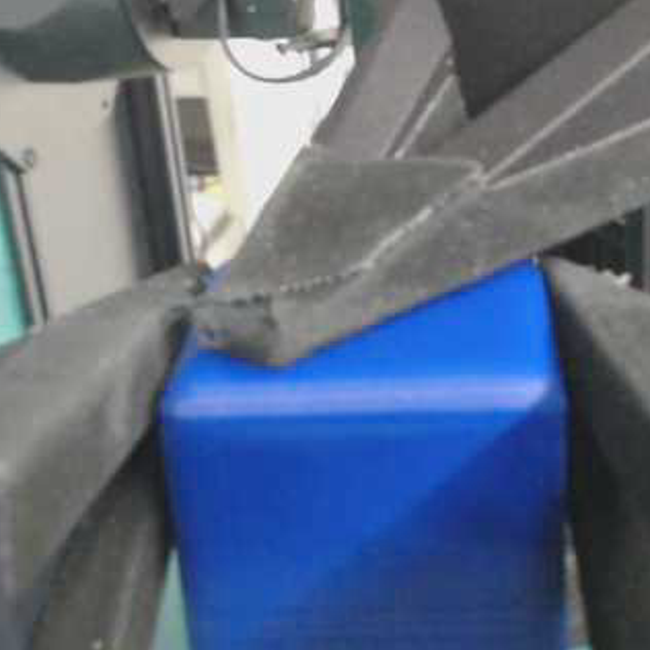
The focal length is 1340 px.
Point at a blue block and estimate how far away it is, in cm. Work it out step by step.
Pixel: (365, 523)
Endpoints: (171, 511), (566, 475)
Size in pixels = √((566 − 171)² + (511 − 475)²) = 397 px
Real size ≈ 3.7 cm
Distance from the camera = focal length × real size / size in pixels = 1340 × 3.7 / 397 = 12.5 cm
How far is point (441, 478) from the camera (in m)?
0.123
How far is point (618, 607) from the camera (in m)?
0.121
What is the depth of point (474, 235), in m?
0.146
